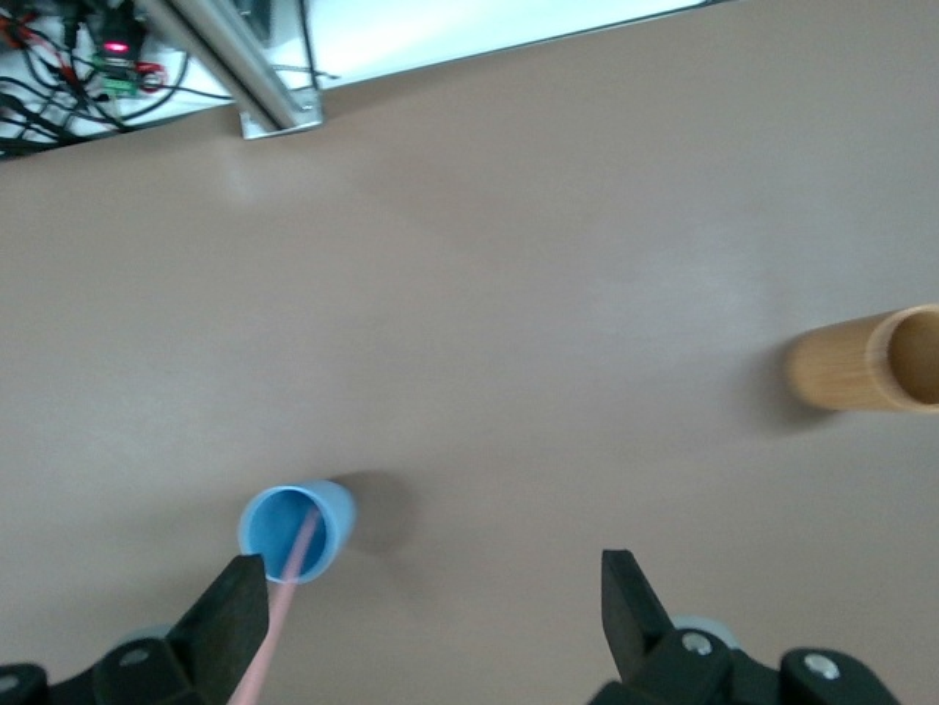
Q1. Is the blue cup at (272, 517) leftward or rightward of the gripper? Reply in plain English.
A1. The lateral correction needed for the blue cup at (272, 517) is to the left.

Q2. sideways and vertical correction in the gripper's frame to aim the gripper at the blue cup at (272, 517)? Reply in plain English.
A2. The sideways and vertical offset from the gripper's axis to the blue cup at (272, 517) is 6.5 inches left and 4.8 inches down.

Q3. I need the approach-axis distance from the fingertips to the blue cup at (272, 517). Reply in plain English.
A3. Along the gripper's pointing direction, the blue cup at (272, 517) lies ahead of the fingertips by 12.8 inches.

